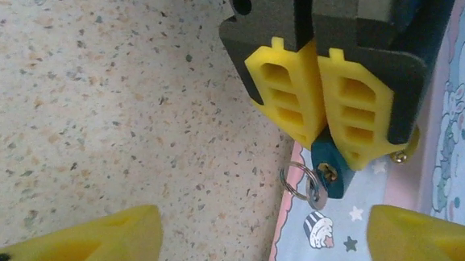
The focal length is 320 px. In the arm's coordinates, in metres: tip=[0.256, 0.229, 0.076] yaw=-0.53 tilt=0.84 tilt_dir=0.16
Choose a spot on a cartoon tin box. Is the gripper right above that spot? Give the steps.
Cartoon tin box: pixel (450, 180)
Spot straight below the gripper: (168, 184)
Gap right in the picture ~ 0.115 m
Gap up in the picture ~ -0.003 m
Picture right, in the arm's axes = (cos(yaw), sin(yaw)) = (cos(-0.53), sin(-0.53)) = (0.863, -0.506)
Picture up, in the arm's axes = (-sin(yaw), cos(yaw)) = (0.506, 0.863)
Move = gap right * picture right + gap up * picture up = 0.115 * (0.863, -0.506) + (-0.003) * (0.506, 0.863) = (0.098, -0.061) m
Target = tip + move = (0.256, 0.229) + (0.098, -0.061) = (0.354, 0.168) m
Distance to move = sqrt(0.098**2 + (-0.061)**2) = 0.115 m
Lined up (within 0.02 m)? 0.115 >= 0.02, so no
